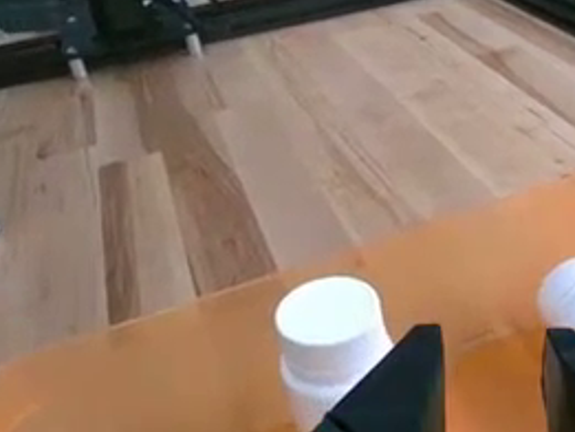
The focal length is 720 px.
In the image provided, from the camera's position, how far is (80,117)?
0.603m

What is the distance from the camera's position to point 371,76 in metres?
0.586

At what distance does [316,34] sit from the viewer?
0.691m

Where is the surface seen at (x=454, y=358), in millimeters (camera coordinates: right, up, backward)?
(72, -61, -299)

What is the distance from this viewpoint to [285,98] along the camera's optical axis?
574 mm

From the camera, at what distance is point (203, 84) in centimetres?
62.4

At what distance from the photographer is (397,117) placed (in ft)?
1.674

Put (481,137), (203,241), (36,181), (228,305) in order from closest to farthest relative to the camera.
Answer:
1. (228,305)
2. (203,241)
3. (481,137)
4. (36,181)

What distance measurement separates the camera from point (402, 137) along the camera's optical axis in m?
0.483

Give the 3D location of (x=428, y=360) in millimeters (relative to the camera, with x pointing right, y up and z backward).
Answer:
(18, -19, -90)

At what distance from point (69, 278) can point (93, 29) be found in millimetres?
370

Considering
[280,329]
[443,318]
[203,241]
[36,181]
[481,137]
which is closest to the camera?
[280,329]

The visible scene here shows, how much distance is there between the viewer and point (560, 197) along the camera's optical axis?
0.909ft

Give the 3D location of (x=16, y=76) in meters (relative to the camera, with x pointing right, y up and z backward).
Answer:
(-0.234, 0.124, -0.698)

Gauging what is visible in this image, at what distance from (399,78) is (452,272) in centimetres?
31.8

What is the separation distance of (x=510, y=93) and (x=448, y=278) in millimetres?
276

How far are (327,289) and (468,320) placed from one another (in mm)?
81

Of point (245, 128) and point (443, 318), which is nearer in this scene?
point (443, 318)

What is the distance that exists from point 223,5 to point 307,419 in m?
0.586

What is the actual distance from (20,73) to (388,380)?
26.63 inches

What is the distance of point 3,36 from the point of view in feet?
2.497

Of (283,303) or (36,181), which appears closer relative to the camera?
(283,303)
